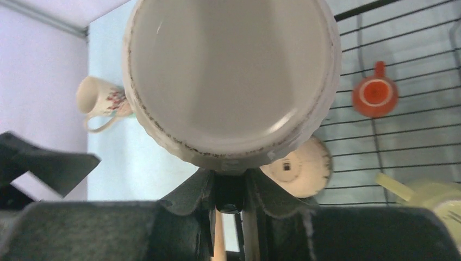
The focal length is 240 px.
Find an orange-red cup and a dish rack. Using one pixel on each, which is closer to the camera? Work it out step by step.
Orange-red cup: at (375, 93), depth ≈ 32.2 cm
Dish rack: at (402, 32), depth ≈ 37.4 cm
Comparison: 32.2 < 37.4
Answer: orange-red cup
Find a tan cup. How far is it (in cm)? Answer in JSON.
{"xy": [101, 99], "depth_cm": 53.2}
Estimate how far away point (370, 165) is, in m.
0.374
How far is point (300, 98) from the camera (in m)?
0.084
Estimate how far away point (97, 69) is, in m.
0.773
